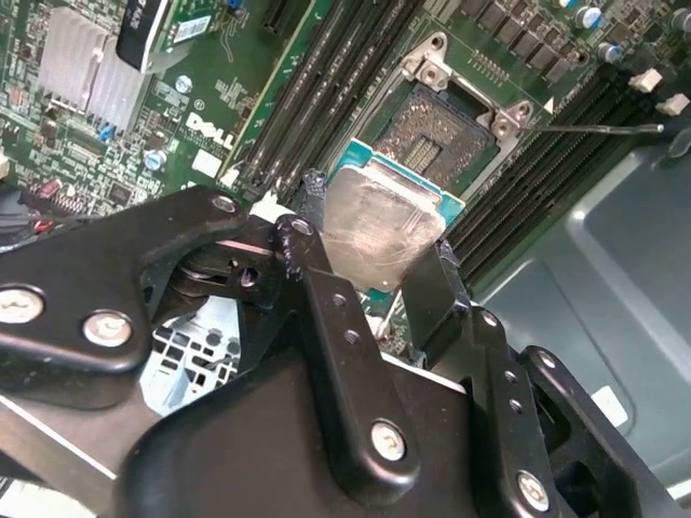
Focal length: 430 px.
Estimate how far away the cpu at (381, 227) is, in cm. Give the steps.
Actual size ≈ 4.0 cm
Edge pixels: (325, 193), (421, 251)
Size in pixels = √((421 − 325)² + (251 − 193)²) = 112 px
Depth = focal length × actual size / size in pixels = 430 × 4.0 / 112 = 15.4 cm
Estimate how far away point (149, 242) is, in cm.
8.0
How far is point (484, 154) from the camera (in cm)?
22.7
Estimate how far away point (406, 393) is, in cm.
8.2
